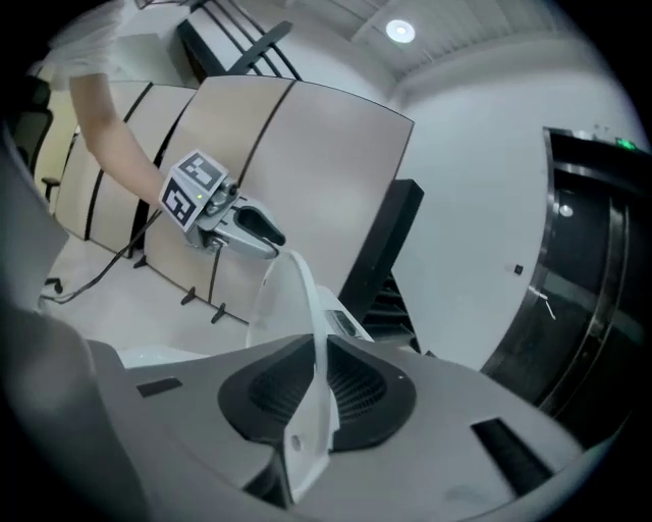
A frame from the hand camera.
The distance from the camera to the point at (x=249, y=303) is 100.4 centimeters.
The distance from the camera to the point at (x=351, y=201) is 86.5 centimeters.
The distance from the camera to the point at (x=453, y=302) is 136.3 centimeters.
